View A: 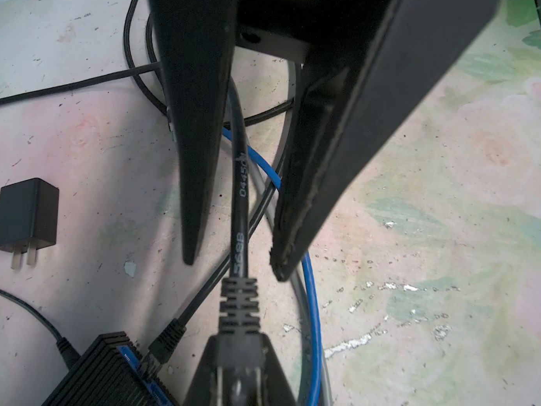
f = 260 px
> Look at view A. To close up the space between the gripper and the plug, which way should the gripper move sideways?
left
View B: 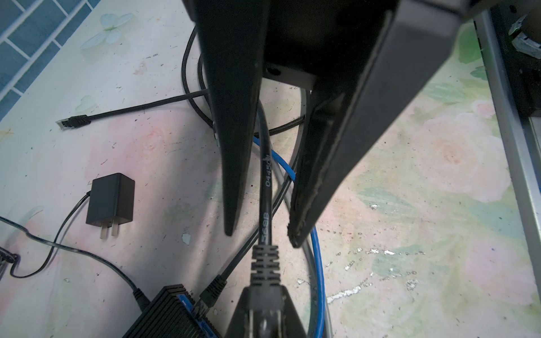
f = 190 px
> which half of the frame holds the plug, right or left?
left
